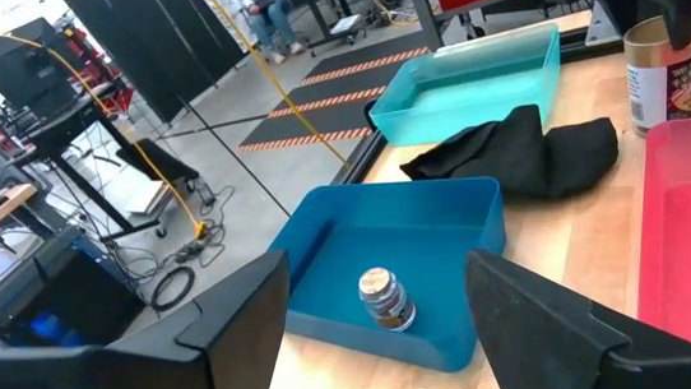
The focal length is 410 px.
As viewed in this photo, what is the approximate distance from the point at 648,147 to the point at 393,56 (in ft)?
11.752

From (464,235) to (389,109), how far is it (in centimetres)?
31.1

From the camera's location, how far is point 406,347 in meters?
0.342

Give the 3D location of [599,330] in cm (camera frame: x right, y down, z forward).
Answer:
(3.9, 2.1, 6.3)

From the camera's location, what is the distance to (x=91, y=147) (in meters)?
3.668

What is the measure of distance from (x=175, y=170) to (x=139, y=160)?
0.903 feet

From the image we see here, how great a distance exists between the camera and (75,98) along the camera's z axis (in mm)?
2805

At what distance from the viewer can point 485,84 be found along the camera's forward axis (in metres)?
0.698

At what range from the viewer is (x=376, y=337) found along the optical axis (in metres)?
0.352

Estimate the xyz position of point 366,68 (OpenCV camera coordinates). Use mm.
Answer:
(192, -1160, 3810)

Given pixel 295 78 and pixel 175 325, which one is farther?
pixel 295 78

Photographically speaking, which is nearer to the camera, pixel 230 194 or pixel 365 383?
pixel 365 383

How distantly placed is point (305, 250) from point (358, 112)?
2.681 m

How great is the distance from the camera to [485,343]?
9.5cm

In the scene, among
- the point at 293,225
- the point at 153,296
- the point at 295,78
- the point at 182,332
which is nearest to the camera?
the point at 182,332

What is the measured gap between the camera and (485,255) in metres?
0.099

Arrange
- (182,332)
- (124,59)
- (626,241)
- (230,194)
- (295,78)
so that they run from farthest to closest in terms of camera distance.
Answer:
(124,59) → (295,78) → (230,194) → (626,241) → (182,332)

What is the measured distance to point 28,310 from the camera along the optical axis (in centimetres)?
202.4

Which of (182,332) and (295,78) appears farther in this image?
(295,78)

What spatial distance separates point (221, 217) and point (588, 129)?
2684 millimetres

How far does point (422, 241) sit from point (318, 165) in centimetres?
232.0

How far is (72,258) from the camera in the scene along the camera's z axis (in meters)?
2.216

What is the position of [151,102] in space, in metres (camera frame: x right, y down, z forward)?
(-2.536, -1.196, 5.329)
